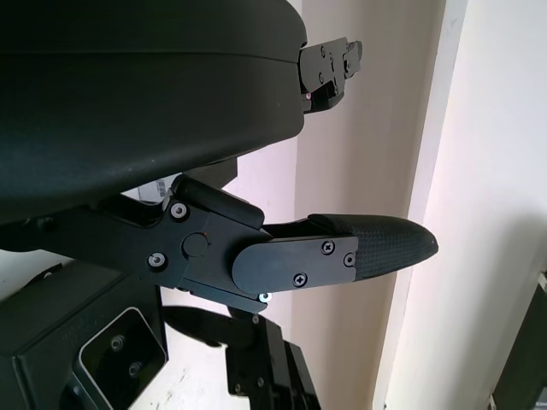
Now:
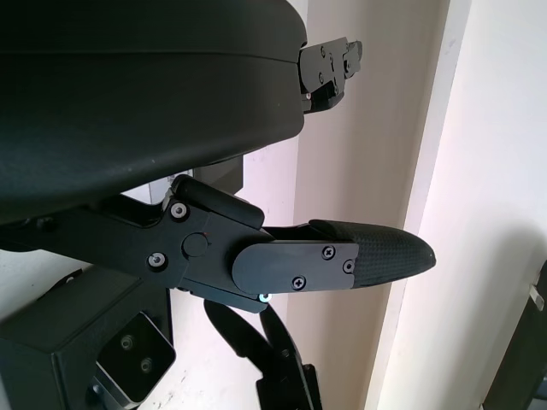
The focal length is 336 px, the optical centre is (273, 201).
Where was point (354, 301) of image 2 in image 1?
[357, 293]
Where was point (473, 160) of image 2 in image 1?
[476, 144]
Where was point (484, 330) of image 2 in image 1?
[491, 321]
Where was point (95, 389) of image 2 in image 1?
[75, 390]
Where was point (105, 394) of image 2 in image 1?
[85, 396]
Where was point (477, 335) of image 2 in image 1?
[484, 325]
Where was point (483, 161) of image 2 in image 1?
[487, 145]
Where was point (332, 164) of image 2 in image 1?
[331, 153]
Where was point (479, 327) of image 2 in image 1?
[486, 317]
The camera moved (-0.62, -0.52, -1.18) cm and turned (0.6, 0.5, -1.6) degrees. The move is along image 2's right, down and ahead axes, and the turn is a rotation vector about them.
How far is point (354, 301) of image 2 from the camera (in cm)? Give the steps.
In image 1: (357, 293)
Lens distortion: small
Without the rotation = (357, 293) rotated by (-0.6, -0.5, 1.6) degrees = (351, 299)
Shift in x = 351 - 354 = -3 px, too small to triangulate
Estimated depth ~ 51.6 cm
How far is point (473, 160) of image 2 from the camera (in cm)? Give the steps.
In image 1: (476, 144)
Lens distortion: small
Without the rotation = (476, 144) rotated by (-0.6, -0.5, 1.6) degrees = (473, 154)
Shift in y = 154 - 160 = -6 px, too small to triangulate
Estimated depth ~ 39.2 cm
